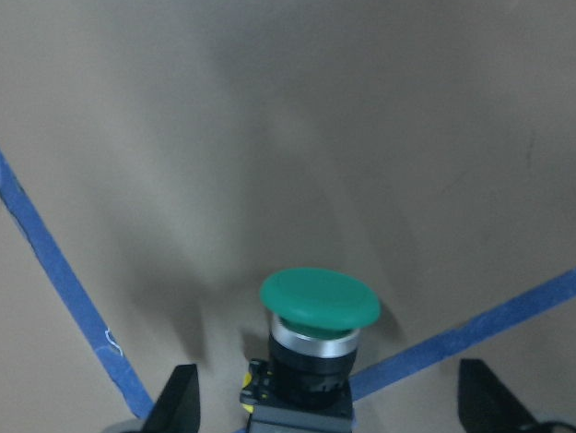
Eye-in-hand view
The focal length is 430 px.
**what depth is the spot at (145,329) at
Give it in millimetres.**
168mm

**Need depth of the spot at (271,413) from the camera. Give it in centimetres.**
13.5cm

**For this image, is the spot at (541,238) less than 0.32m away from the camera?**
Yes

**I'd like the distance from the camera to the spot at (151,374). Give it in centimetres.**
17.1cm

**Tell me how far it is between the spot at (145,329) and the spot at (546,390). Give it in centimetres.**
15.8cm

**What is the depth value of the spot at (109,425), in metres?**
0.174m

